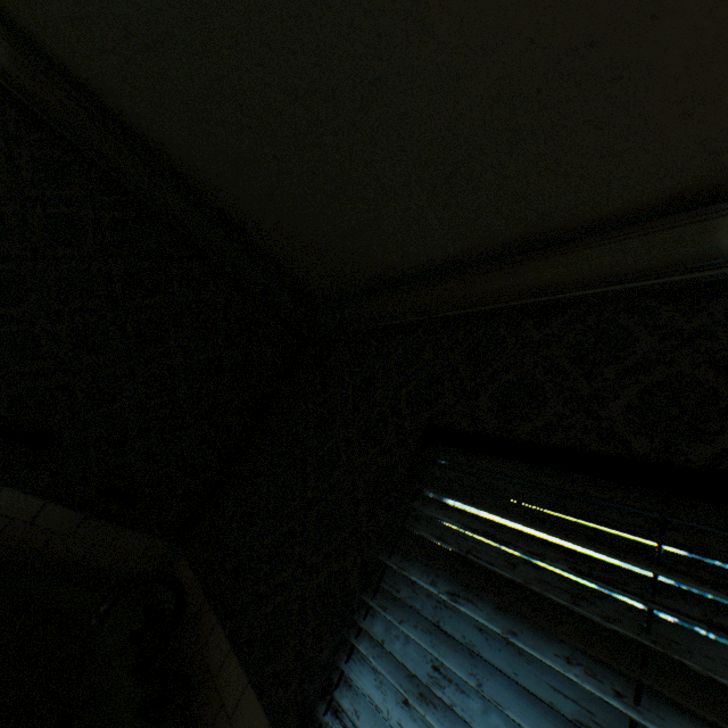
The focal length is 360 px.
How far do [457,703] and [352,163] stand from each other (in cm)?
197

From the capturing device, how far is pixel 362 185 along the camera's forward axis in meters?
1.75

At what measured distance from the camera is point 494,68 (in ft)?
3.67

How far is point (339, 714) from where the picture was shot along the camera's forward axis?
3.86 ft

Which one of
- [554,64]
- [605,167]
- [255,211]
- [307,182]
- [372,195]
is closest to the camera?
[554,64]

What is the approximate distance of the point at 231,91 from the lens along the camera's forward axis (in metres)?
1.63

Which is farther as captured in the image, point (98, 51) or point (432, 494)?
point (98, 51)

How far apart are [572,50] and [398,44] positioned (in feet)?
1.72

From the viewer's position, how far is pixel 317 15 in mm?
1214

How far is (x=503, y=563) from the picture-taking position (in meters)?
1.10

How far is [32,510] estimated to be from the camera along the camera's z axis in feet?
6.68

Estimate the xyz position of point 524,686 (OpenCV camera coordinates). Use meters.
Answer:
(0.40, 0.79, 0.90)

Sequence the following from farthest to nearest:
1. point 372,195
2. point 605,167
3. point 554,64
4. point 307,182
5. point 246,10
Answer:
point 307,182 → point 372,195 → point 246,10 → point 605,167 → point 554,64

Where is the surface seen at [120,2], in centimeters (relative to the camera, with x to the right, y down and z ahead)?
(-101, -149, 150)

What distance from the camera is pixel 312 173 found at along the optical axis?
1.82 m

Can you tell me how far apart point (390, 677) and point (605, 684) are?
0.60 metres

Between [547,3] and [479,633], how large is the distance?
67.9 inches

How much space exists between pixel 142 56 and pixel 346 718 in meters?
2.78

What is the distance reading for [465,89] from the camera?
1201 millimetres

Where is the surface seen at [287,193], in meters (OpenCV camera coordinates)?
(-0.43, -0.95, 2.04)

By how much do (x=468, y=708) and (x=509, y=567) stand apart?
36 cm

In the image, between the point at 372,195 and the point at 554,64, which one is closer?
the point at 554,64

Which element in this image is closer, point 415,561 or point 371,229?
point 415,561
